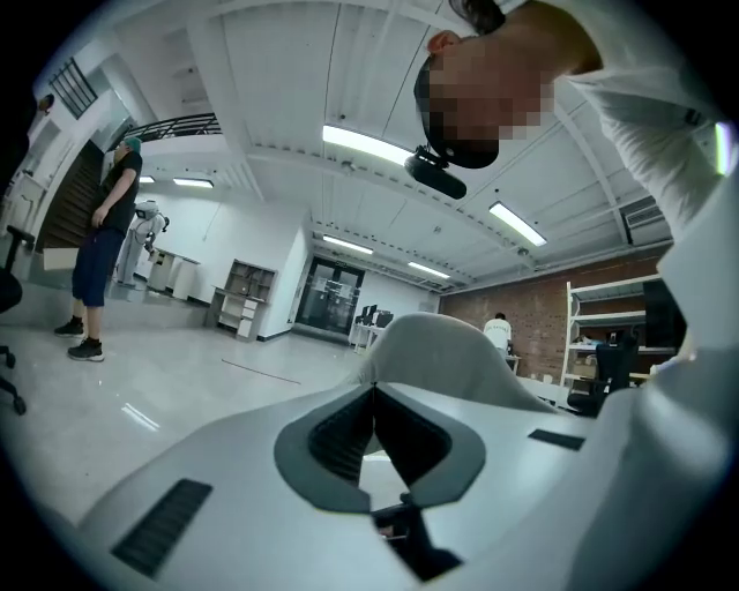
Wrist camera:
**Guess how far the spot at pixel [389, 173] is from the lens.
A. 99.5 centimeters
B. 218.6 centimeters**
B

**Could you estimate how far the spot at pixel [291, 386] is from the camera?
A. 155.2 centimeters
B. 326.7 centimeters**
A

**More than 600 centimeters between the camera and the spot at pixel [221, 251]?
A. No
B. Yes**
A

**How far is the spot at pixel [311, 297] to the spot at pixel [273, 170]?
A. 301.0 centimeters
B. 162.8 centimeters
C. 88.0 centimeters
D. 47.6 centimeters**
A

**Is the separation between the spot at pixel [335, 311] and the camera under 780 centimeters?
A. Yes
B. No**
A

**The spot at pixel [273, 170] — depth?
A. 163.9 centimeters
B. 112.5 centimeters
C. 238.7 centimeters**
C

